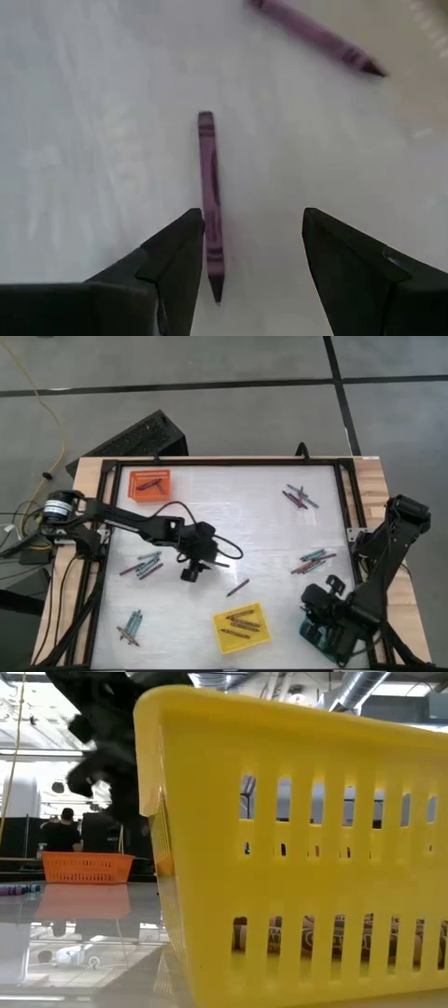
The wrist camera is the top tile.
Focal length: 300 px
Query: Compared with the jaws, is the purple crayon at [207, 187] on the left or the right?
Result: Left.
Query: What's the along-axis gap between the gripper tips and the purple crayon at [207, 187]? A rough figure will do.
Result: 4 centimetres.
